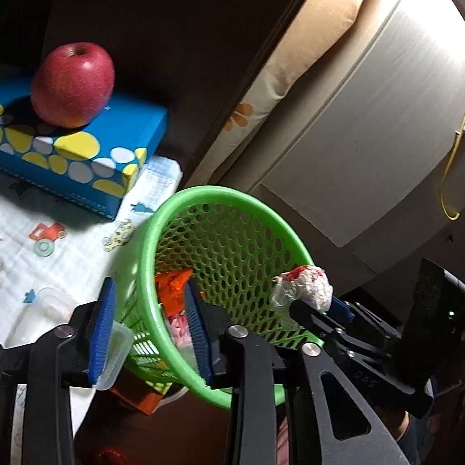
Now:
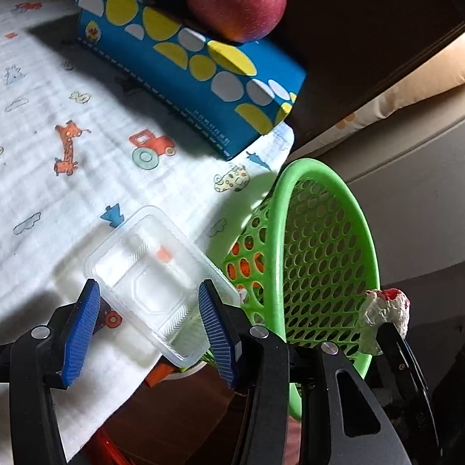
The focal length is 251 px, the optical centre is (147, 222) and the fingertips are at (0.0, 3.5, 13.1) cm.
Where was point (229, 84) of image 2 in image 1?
[80, 169]
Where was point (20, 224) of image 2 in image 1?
out of view
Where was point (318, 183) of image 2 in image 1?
[206, 203]
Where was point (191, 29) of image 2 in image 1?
[41, 135]
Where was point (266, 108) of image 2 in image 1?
[113, 177]
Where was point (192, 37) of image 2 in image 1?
[42, 143]
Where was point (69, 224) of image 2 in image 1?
[5, 313]
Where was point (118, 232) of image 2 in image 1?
[35, 309]
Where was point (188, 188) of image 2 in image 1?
[82, 259]
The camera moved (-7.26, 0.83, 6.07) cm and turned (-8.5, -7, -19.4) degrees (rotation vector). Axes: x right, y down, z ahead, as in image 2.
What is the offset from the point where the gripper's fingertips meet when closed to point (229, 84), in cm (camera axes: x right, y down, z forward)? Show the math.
Match in image 1: (80, 169)
Lens distortion: too large to triangulate
Estimated depth: about 16.1 cm
Right of the camera: about 6.2 cm
Down from the camera: about -10.4 cm
From the fingertips = (right, down, depth) - fingertips = (6.2, -10.4, 16.1) - (0.0, 3.5, 13.1) = (6.2, -13.9, 3.0) cm
If I closed now, would that point be between the fingertips? no
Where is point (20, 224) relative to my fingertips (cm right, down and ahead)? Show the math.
Match in image 1: out of view, so can't triangulate
Estimated depth: about 14.8 cm
Right of the camera: about -8.3 cm
Down from the camera: about 0.1 cm
From the fingertips = (right, down, depth) - fingertips = (-8.3, 0.1, 14.8) - (0.0, 3.5, 13.1) = (-8.3, -3.4, 1.7) cm
If I closed now, would that point be between the fingertips? no
